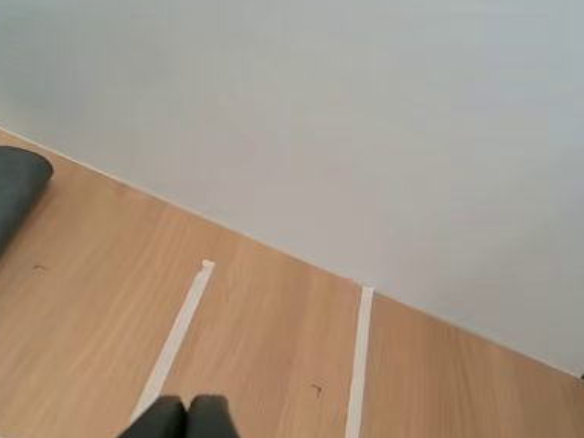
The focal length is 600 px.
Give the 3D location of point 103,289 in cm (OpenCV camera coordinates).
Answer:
(-16.0, 6.0, 49.4)

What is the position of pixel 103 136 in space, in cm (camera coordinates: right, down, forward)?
(-18.5, -8.1, 58.0)

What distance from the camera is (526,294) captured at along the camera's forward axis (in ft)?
1.97

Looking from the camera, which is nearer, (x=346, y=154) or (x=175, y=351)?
(x=175, y=351)

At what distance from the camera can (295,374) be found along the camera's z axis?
50.6 centimetres

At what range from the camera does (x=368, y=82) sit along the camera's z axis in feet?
1.65

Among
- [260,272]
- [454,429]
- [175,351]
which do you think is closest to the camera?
[175,351]

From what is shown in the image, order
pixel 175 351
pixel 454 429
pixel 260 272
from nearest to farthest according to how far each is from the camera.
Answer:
pixel 175 351, pixel 454 429, pixel 260 272

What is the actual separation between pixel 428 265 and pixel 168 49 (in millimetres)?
320

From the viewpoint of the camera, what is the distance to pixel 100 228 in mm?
546

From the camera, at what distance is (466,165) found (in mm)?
530

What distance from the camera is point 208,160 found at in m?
0.57

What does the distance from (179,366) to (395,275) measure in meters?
0.25

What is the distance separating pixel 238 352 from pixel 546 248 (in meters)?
0.30

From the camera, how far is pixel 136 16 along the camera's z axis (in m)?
0.50

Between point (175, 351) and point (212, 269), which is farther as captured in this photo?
point (212, 269)

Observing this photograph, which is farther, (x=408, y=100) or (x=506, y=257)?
(x=506, y=257)

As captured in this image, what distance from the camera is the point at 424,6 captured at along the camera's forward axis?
0.46 m

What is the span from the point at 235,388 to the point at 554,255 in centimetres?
32.3

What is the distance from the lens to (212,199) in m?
0.60

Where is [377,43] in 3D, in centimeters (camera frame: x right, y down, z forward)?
(6.7, -13.8, 48.4)

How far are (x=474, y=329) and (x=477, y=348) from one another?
0.02 meters

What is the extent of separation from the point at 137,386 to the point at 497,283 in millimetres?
363
